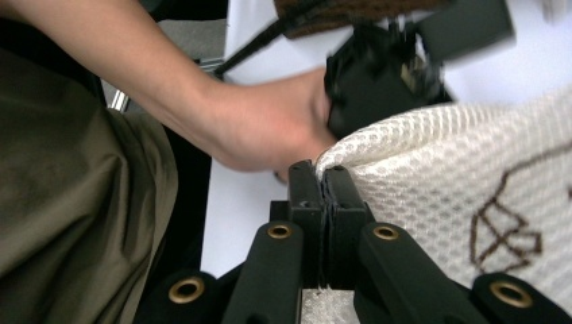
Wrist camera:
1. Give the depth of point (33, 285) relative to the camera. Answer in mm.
282 millimeters
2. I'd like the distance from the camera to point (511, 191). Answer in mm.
112 millimeters
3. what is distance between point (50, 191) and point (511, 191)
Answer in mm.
387 millimeters
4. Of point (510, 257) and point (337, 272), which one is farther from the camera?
point (510, 257)
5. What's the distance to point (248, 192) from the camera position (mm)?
274 millimeters
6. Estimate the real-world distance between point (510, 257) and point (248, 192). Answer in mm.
203 millimeters
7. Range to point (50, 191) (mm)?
306 millimeters
